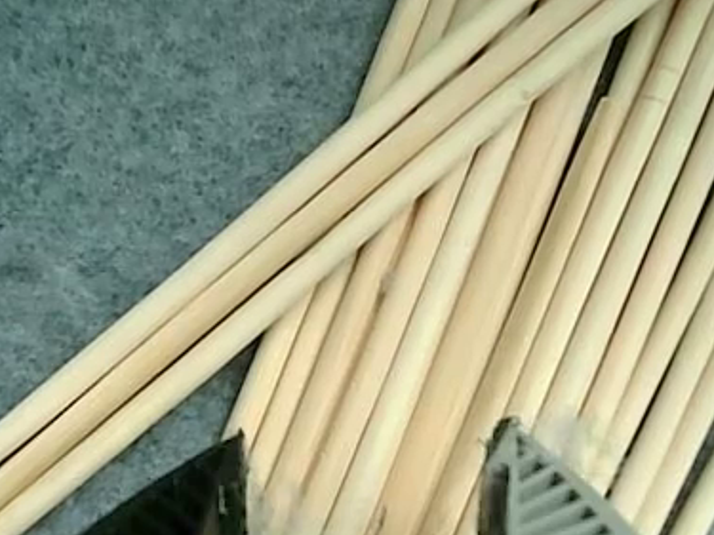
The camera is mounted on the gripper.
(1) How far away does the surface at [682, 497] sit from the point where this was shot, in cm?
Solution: Depth: 15.8 centimetres.
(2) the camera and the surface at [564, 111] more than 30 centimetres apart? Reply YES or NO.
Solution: NO
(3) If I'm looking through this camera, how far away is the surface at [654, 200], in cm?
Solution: About 15.2 centimetres.
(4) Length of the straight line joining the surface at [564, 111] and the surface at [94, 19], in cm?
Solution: The distance is about 7.9 centimetres.
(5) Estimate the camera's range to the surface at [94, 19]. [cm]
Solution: Its depth is about 14.2 centimetres.
